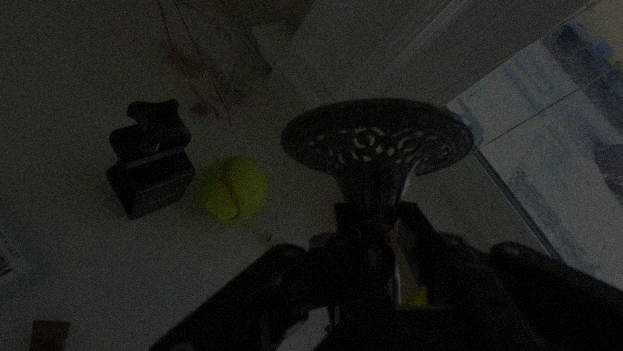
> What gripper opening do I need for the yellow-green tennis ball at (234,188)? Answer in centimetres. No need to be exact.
6
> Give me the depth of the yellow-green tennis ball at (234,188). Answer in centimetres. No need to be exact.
32
